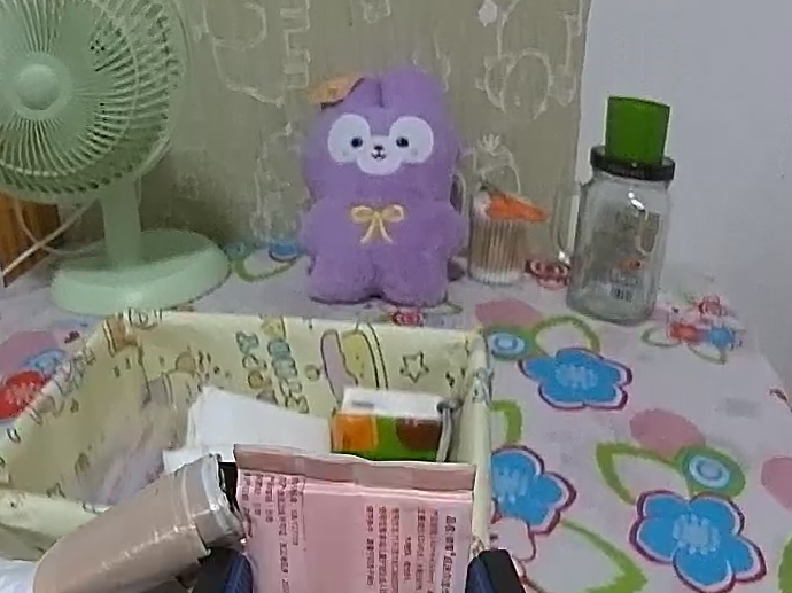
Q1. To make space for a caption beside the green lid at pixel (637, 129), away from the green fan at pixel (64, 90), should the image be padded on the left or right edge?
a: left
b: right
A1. b: right

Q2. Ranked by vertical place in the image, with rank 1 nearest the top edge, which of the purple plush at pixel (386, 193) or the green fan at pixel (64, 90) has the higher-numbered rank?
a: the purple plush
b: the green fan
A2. a: the purple plush

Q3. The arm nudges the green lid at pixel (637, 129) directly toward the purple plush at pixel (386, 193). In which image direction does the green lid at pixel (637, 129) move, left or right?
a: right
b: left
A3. b: left

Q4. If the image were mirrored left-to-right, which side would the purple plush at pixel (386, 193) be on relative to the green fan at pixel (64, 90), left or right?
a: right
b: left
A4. b: left

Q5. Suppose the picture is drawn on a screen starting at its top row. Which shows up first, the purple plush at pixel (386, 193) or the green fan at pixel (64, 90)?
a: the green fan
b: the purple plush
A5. a: the green fan

